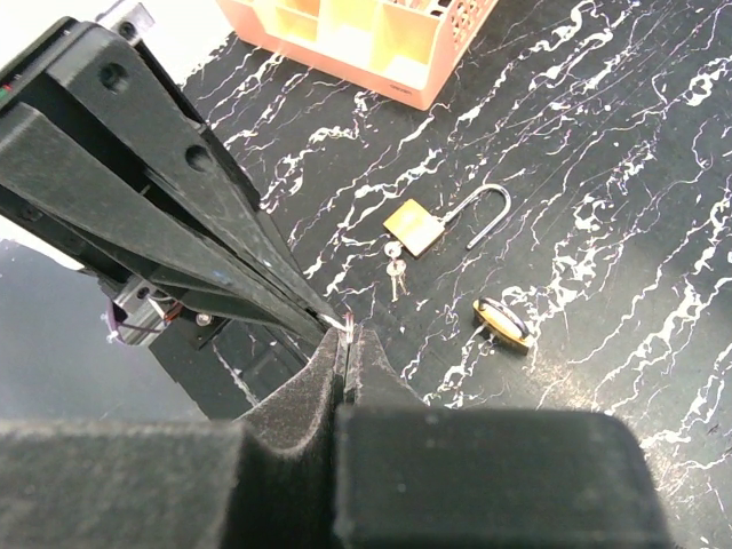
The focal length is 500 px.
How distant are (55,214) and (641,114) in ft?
1.95

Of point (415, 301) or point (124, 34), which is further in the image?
point (415, 301)

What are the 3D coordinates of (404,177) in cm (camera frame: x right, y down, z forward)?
(4.7, -11.7, 60.1)

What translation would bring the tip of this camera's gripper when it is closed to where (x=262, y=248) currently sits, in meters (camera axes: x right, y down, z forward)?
(-0.031, -0.028, 0.023)

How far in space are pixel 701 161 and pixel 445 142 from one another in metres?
0.28

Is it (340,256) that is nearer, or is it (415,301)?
(415,301)

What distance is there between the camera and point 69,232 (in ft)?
0.56

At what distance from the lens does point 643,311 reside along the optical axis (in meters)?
0.49

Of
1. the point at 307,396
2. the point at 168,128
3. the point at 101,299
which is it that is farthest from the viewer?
the point at 101,299

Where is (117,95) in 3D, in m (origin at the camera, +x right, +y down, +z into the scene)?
(-0.073, -0.053, 0.147)

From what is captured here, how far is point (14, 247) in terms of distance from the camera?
0.72m

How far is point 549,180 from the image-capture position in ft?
1.82

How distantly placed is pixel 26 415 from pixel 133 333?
175 mm

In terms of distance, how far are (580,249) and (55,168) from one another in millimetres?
495

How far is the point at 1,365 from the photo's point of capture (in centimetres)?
66.6

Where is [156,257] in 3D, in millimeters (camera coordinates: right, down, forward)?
(-68, -5, 161)

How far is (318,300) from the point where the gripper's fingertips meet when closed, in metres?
0.03

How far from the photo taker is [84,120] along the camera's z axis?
152 mm

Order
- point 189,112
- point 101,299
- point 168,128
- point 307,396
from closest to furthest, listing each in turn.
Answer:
point 307,396, point 168,128, point 189,112, point 101,299

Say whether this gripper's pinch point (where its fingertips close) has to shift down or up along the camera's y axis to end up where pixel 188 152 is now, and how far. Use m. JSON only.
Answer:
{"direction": "up", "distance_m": 0.059}

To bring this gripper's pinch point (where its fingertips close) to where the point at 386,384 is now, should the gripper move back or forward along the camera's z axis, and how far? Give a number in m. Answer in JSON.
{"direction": "back", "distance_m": 0.053}

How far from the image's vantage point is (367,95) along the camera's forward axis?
2.136 ft

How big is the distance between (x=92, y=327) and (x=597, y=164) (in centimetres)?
65.2

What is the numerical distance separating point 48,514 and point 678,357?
1.793 ft

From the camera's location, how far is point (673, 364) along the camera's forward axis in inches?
18.36

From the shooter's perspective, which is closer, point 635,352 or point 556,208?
point 635,352

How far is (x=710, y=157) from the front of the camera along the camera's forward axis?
51.8 cm
